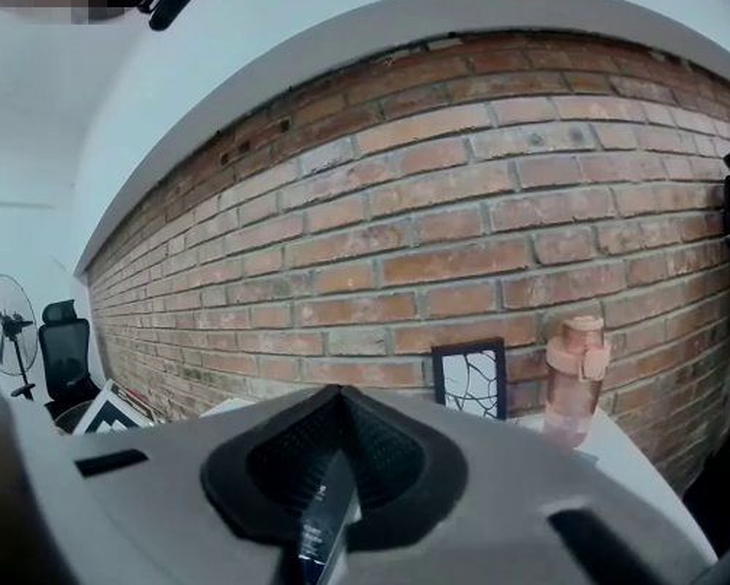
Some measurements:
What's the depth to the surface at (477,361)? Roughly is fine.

0.31 metres

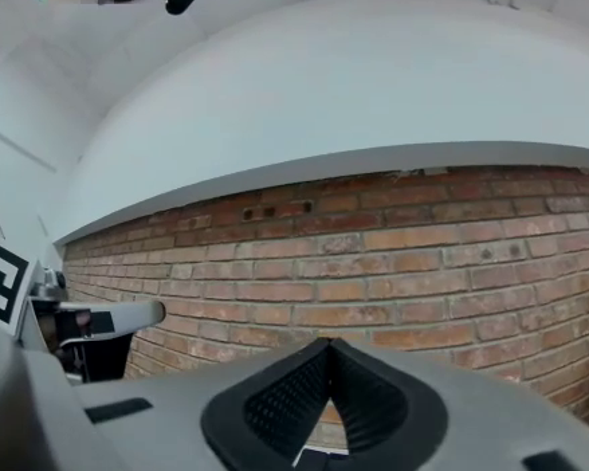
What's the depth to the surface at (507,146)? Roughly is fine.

0.29 metres

